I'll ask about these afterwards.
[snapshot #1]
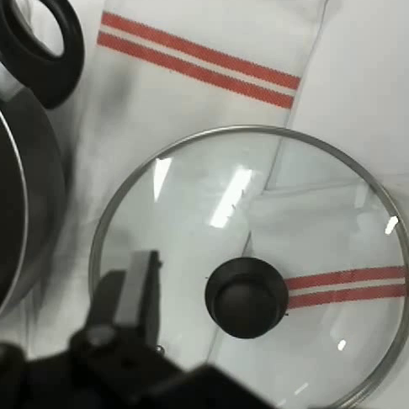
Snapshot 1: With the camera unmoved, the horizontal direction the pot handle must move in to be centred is right.
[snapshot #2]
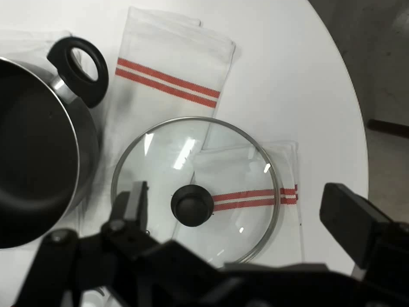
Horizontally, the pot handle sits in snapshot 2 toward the left.
